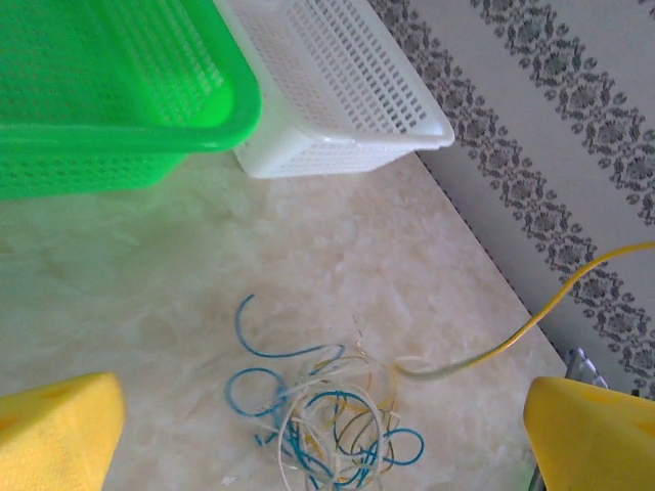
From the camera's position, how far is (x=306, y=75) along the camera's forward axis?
521 millimetres

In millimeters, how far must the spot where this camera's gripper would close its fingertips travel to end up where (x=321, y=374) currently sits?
223

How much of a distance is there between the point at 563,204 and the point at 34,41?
25.27 inches

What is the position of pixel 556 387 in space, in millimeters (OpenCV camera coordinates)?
(50, 29, 84)

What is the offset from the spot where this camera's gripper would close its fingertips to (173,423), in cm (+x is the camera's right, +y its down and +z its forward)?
(-8.6, 6.7, 13.7)

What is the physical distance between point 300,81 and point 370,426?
403 millimetres

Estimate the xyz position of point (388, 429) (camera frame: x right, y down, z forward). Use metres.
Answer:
(0.054, 0.145, 0.321)

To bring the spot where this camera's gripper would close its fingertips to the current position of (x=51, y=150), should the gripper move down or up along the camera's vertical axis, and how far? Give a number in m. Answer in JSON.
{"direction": "up", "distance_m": 0.076}

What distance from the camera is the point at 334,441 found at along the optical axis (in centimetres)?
28.7

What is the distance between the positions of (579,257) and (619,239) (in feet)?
0.18

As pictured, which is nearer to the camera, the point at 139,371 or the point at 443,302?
the point at 139,371

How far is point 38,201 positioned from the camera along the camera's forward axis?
248 mm

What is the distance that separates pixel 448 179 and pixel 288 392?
50.9cm

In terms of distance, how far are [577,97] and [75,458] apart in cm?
65.7

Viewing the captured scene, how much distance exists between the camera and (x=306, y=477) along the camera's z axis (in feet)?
0.86

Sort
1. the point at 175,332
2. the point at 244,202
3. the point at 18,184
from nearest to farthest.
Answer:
the point at 18,184, the point at 175,332, the point at 244,202

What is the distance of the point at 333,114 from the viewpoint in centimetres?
51.0

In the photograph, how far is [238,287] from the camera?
305mm

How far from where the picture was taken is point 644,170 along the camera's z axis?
516 mm

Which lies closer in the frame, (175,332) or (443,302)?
(175,332)

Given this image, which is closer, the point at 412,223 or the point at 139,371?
the point at 139,371

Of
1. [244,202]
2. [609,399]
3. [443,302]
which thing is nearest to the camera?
[609,399]

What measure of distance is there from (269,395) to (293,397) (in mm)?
19

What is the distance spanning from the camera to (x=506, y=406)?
0.43 meters

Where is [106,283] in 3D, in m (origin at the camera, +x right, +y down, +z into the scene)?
(-0.132, 0.022, 0.248)

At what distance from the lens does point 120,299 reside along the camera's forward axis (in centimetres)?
24.8

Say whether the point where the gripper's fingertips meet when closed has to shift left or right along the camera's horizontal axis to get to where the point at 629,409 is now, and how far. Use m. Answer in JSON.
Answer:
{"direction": "right", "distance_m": 0.057}
